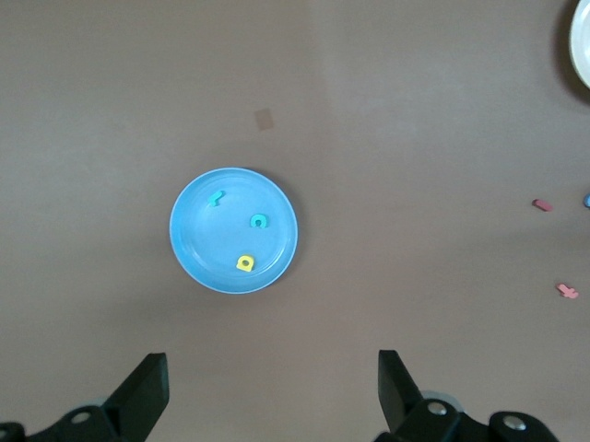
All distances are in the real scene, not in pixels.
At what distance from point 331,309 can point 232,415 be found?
0.878ft

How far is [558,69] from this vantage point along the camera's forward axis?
0.510 metres

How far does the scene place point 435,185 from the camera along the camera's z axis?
0.547 m

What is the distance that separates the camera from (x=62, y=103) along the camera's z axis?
0.544 meters

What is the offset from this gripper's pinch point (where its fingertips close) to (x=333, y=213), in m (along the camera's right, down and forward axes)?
(0.066, -0.081, 0.396)

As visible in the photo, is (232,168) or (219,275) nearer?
(232,168)

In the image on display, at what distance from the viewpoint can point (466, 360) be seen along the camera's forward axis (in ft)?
1.961

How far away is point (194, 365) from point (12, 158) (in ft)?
1.467

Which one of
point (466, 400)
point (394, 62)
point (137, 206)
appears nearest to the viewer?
point (394, 62)

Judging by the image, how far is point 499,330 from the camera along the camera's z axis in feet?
1.922

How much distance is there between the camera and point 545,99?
0.518 m

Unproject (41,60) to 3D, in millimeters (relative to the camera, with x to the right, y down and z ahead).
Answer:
(-385, -248, 533)

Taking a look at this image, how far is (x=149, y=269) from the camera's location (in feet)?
1.930

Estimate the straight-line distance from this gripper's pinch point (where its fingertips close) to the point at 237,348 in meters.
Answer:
0.478

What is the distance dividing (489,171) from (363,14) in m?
0.297

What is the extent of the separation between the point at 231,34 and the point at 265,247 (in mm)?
321

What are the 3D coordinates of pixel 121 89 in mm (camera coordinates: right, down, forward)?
(-267, -205, 537)

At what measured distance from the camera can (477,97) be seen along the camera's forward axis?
52.1 cm

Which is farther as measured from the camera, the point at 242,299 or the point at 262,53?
the point at 242,299

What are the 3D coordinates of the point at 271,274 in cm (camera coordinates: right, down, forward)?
(-4.2, 7.9, 56.5)

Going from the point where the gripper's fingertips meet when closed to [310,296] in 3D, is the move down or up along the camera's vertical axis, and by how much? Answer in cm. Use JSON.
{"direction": "down", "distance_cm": 5.4}

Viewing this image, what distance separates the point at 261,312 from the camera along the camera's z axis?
1.952 ft

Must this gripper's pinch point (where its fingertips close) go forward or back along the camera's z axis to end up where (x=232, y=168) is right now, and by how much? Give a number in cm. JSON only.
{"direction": "forward", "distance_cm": 36.5}

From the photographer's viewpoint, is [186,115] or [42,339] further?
[42,339]

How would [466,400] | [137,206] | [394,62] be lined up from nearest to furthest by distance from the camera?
[394,62] → [137,206] → [466,400]

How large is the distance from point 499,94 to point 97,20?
0.599 m

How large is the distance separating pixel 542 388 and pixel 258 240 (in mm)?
542
